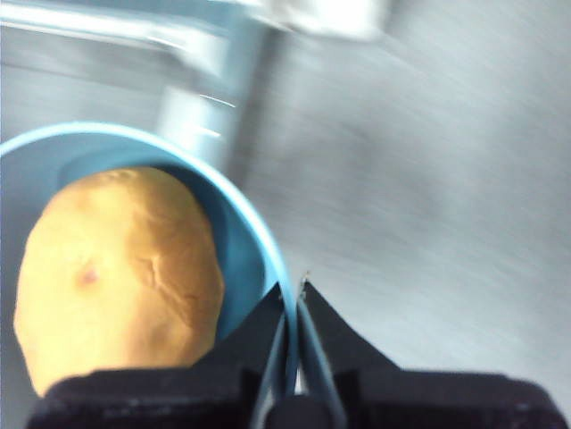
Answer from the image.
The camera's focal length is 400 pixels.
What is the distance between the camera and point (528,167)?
Roughly 22.4 centimeters.

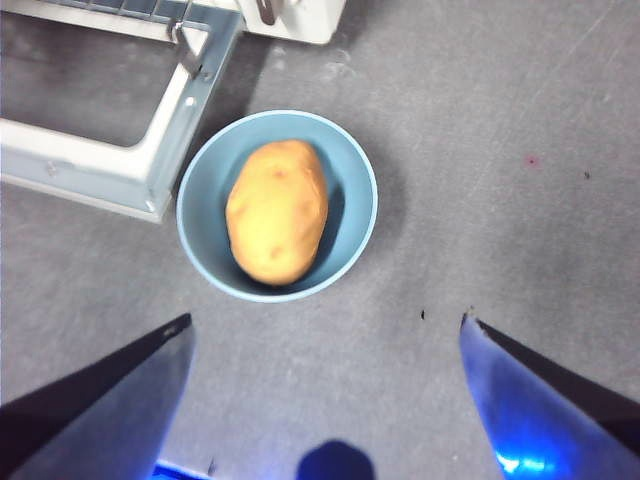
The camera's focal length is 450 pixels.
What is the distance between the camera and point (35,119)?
Roughly 37.1 centimeters.

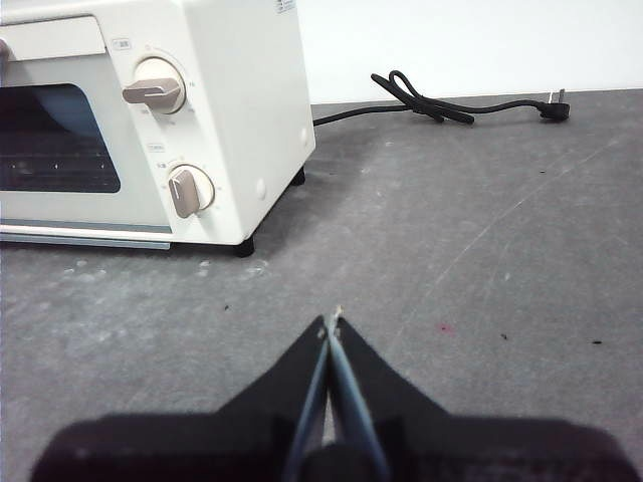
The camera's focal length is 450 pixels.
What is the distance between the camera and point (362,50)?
Roughly 71.8 centimeters.

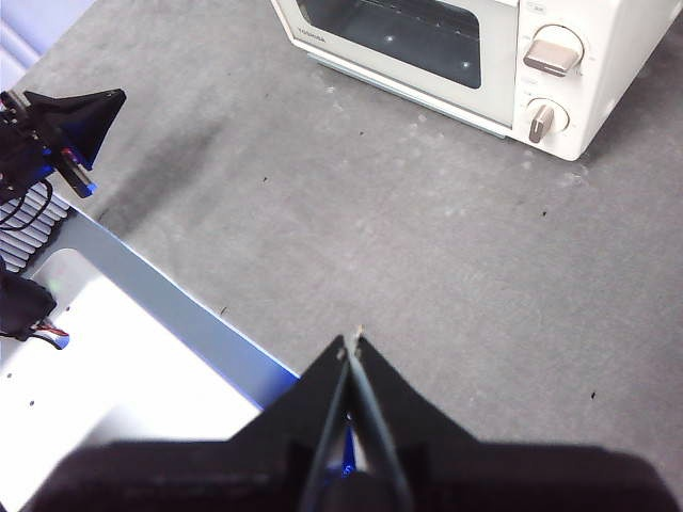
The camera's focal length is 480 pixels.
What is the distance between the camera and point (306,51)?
Roughly 59.1 centimeters.

